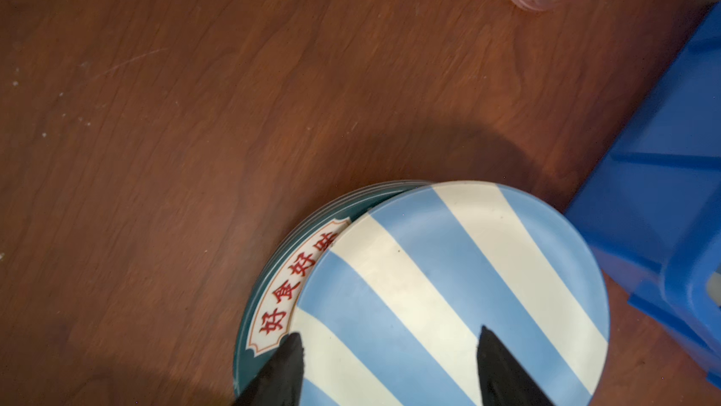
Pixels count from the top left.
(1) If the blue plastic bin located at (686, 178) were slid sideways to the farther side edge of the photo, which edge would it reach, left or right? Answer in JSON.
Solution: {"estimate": "left"}
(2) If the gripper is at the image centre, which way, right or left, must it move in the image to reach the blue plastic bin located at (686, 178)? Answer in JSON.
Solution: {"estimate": "right"}
